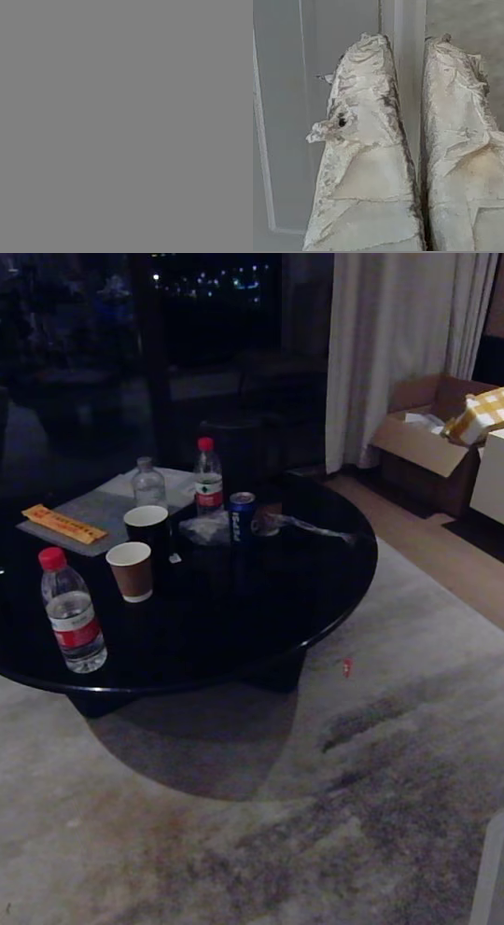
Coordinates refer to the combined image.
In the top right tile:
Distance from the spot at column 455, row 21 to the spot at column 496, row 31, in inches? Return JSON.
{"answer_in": 2.9}
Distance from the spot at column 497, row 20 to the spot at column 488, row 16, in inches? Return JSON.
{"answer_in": 0.7}
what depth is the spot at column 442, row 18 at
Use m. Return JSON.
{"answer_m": 0.973}
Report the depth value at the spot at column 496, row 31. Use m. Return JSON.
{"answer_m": 0.946}
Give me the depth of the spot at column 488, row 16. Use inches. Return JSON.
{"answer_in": 38.1}
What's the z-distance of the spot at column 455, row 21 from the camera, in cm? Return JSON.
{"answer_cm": 96.6}
